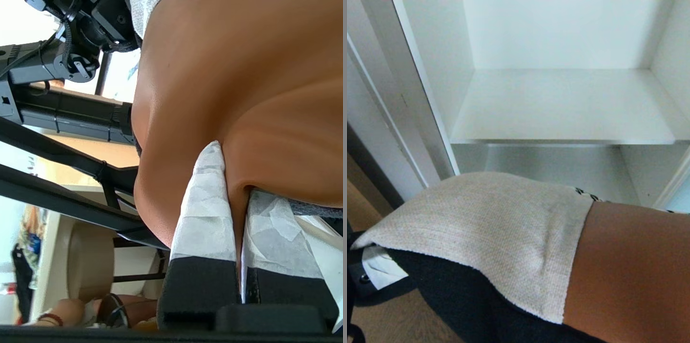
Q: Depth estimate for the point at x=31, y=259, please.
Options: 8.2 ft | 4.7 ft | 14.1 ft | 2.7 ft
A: 4.7 ft
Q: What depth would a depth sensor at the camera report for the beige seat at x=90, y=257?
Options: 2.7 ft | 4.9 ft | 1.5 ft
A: 4.9 ft
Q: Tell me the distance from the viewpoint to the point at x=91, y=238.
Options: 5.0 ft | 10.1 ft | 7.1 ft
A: 5.0 ft
